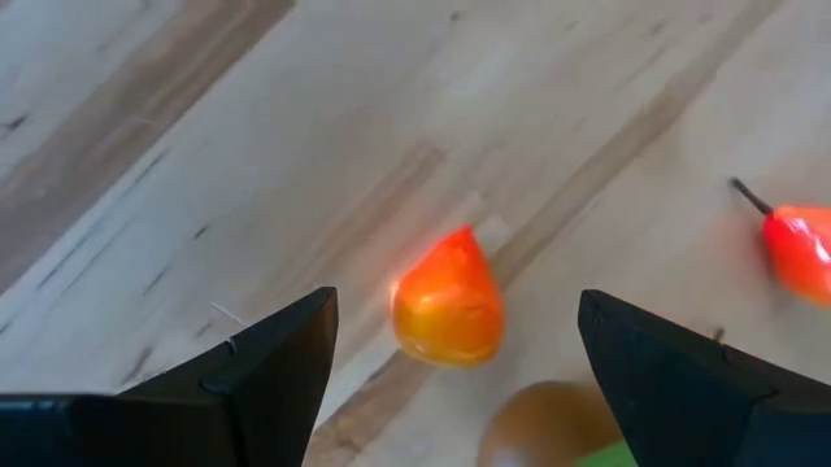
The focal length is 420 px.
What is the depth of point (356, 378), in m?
0.126
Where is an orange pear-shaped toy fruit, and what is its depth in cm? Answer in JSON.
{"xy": [448, 317], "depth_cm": 10.1}
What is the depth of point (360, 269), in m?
0.121
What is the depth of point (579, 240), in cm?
13.1
